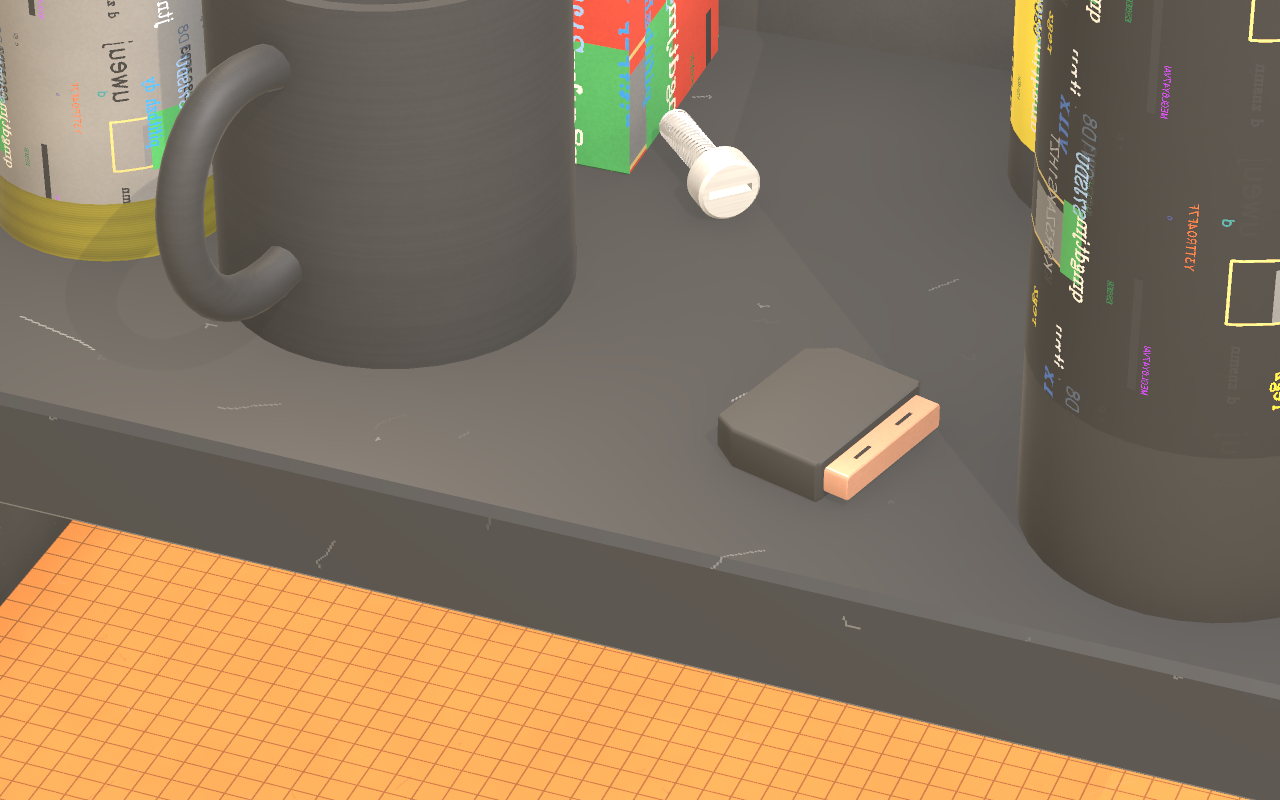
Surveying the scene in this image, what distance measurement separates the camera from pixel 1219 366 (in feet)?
2.845

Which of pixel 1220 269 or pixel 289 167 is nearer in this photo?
pixel 1220 269

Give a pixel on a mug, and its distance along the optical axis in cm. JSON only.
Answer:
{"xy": [377, 176], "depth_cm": 94.9}

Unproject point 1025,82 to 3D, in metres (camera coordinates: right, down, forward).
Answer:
(0.086, -0.071, 1.015)

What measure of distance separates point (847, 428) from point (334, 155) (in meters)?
0.121

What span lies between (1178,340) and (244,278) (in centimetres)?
20.7

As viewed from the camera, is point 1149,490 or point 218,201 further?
point 218,201

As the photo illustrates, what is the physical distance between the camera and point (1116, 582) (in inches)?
35.57

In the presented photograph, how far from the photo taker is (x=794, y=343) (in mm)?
984

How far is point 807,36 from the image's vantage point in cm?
109.2

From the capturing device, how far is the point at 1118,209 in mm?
858

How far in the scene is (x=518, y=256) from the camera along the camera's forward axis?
0.974 meters

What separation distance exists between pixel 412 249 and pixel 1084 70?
174 millimetres

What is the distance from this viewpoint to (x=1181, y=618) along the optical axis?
902 mm

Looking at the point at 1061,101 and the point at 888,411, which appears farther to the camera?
the point at 888,411

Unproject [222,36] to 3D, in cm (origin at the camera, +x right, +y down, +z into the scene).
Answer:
(-8.7, -7.6, 95.2)

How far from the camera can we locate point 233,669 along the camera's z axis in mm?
2074

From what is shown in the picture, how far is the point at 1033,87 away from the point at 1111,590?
15.2 centimetres
